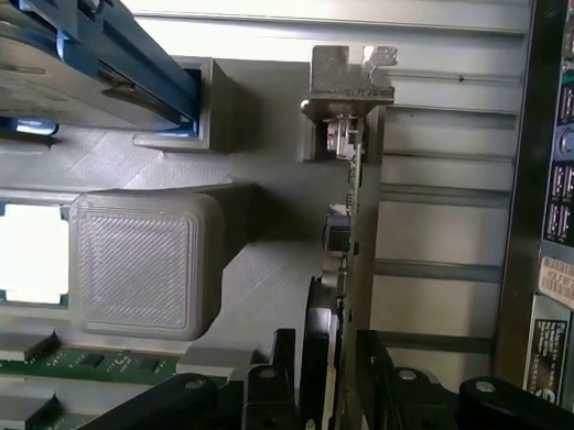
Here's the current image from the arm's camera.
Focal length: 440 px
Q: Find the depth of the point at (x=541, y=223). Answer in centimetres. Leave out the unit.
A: 20.4
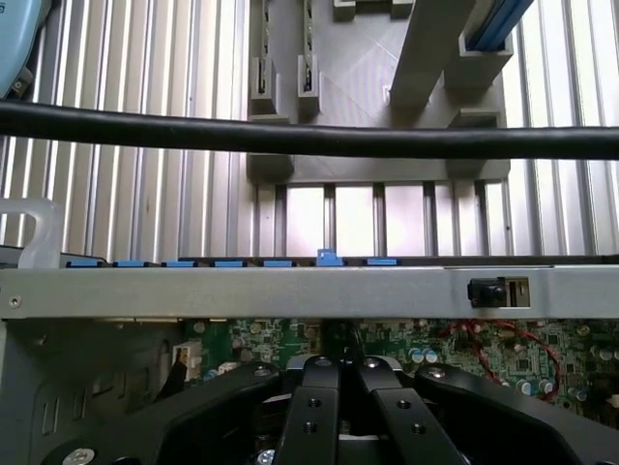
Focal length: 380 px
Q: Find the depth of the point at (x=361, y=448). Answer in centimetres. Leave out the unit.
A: 8.2
